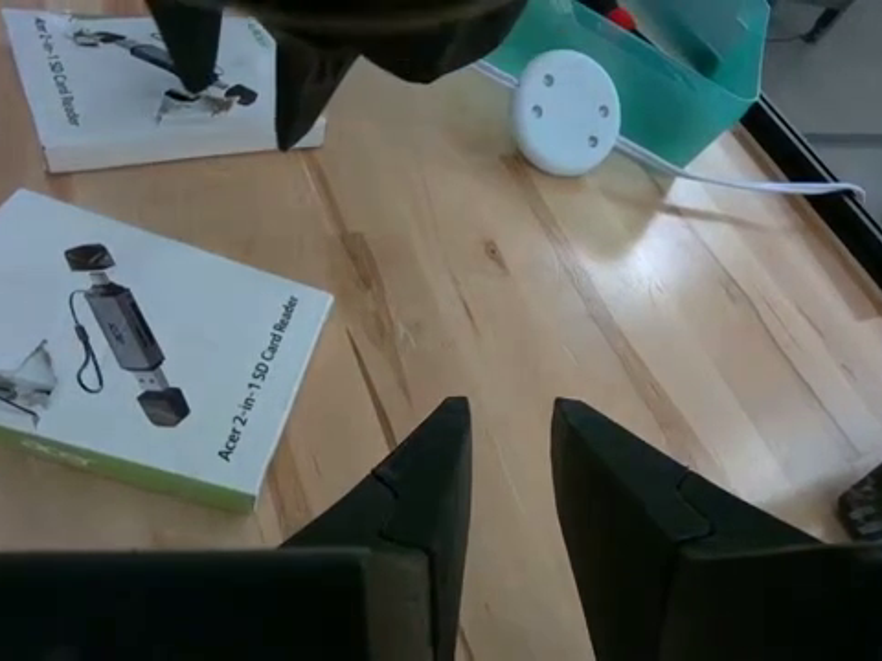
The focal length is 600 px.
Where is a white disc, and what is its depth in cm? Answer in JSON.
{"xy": [565, 111], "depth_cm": 33.3}
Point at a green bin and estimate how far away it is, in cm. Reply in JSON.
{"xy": [686, 81], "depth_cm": 34.4}
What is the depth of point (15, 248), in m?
0.196
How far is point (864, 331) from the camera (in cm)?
36.4
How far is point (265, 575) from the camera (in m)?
0.035
